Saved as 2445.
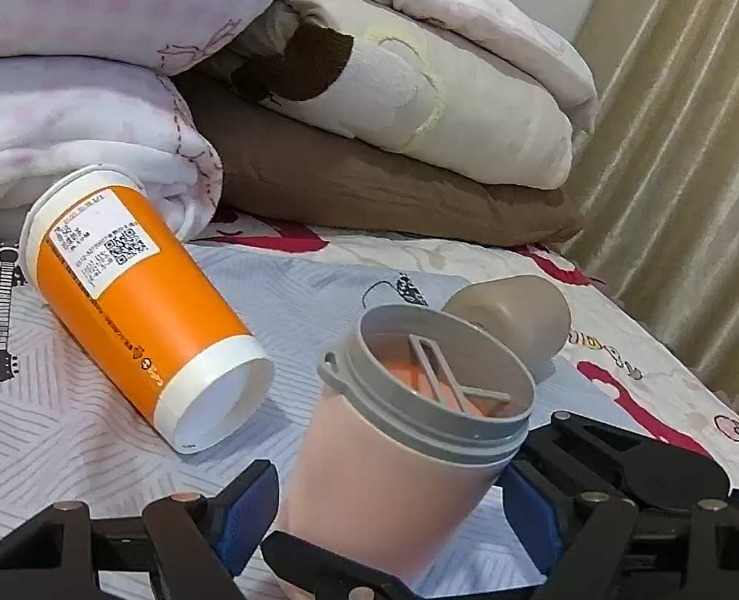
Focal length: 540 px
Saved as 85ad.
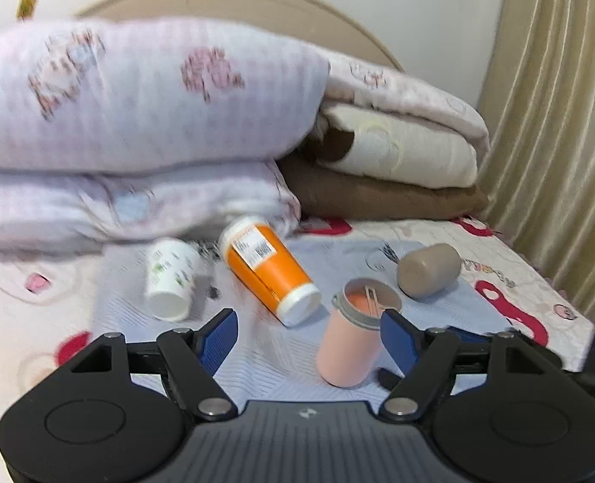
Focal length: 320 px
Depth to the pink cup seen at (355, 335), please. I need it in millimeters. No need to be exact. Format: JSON {"result_mm": 268}
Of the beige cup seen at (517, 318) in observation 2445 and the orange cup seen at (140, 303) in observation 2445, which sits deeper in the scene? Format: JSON {"result": "beige cup"}
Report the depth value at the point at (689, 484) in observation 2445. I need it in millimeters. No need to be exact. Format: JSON {"result_mm": 160}
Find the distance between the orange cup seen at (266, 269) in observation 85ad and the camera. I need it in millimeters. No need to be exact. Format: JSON {"result_mm": 374}
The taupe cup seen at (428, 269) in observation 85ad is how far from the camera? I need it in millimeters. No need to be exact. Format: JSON {"result_mm": 445}
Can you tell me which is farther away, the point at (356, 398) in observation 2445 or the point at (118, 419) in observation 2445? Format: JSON {"result": "point at (118, 419) in observation 2445"}
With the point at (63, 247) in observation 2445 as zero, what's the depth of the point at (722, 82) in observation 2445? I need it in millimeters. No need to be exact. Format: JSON {"result_mm": 730}
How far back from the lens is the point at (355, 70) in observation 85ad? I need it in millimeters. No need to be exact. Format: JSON {"result_mm": 580}
